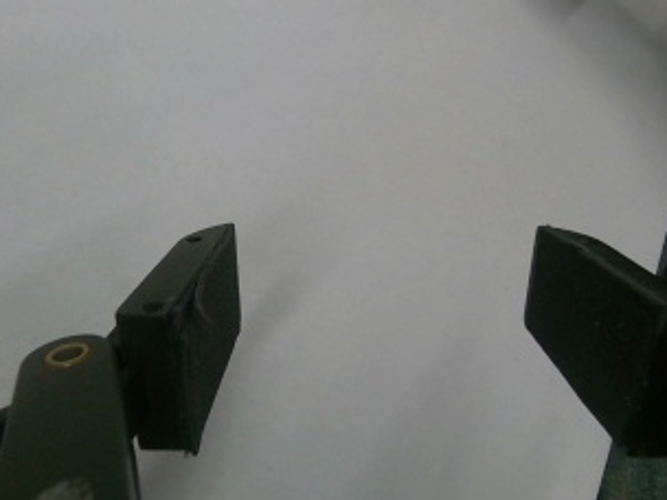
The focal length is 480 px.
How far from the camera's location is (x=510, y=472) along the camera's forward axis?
16.6cm

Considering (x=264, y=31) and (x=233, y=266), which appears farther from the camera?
(x=264, y=31)

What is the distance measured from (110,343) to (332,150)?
13.7 cm

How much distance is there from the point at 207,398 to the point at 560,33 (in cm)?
32.7

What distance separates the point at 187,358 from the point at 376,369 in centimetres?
10.0

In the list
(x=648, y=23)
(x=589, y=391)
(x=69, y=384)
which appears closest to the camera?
(x=69, y=384)

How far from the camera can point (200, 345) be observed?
3.11 inches

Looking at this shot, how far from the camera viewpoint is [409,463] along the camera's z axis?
15.3 centimetres

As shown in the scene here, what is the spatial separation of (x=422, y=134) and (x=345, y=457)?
5.58 inches

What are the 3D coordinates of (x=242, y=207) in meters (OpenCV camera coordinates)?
(-0.032, -0.015, 0.167)

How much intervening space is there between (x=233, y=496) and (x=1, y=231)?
99mm

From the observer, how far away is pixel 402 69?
0.758 feet

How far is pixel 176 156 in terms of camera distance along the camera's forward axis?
16.5cm

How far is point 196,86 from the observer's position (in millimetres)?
180

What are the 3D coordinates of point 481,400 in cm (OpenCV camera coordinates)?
(5.4, 5.5, 17.4)

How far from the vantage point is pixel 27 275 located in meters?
0.13

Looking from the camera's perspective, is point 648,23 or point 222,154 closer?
point 222,154

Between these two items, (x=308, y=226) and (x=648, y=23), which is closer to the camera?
(x=308, y=226)

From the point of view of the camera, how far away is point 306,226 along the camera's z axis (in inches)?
6.86

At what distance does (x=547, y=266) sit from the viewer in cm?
10.2

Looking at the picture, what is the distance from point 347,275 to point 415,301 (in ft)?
0.09

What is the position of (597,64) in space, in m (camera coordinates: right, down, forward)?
(0.174, -0.122, 0.311)

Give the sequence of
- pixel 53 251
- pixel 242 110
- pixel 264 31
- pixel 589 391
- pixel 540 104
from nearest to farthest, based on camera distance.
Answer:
1. pixel 589 391
2. pixel 53 251
3. pixel 242 110
4. pixel 264 31
5. pixel 540 104
